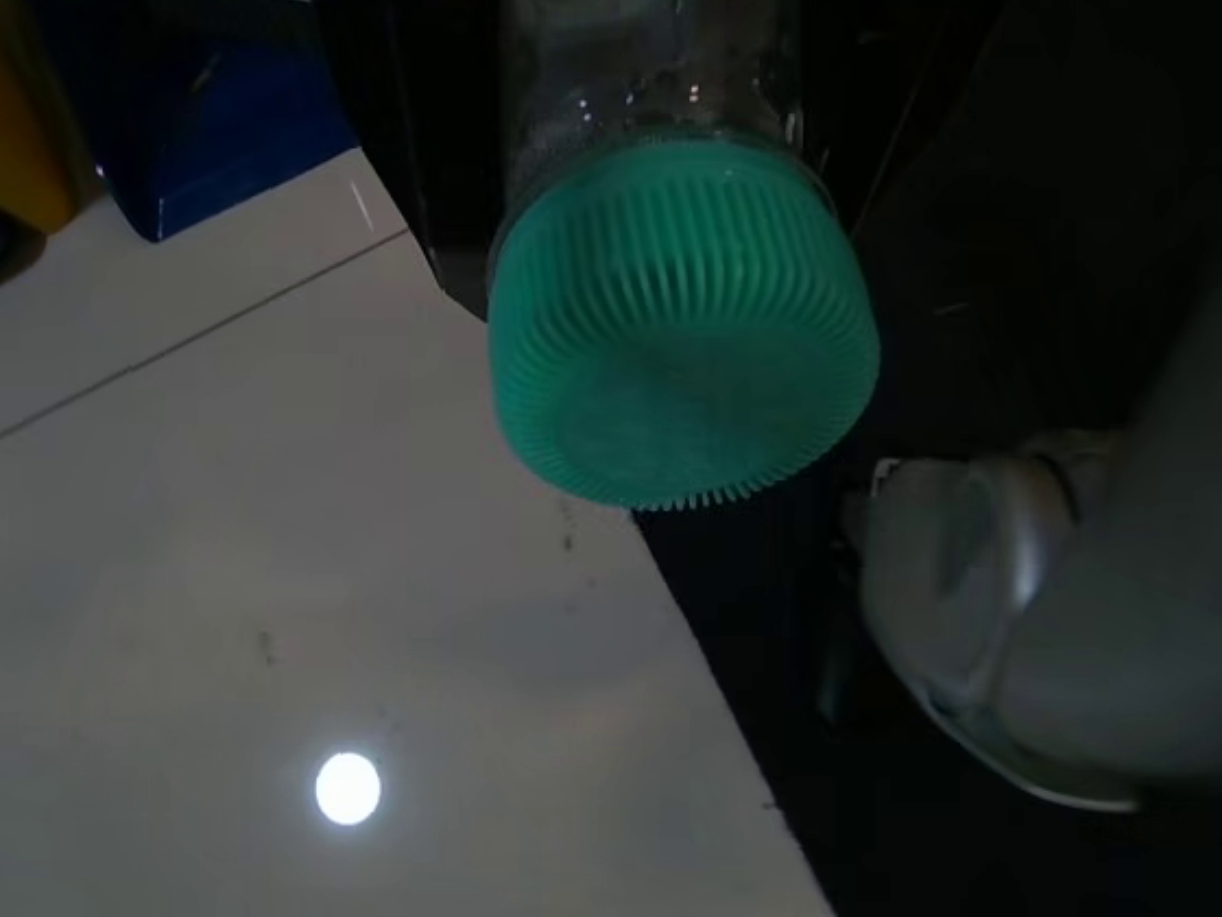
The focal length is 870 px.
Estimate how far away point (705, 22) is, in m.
0.07
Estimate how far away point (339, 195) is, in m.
0.73
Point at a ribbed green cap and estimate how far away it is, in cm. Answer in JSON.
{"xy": [688, 348], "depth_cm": 6.4}
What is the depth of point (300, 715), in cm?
60.8
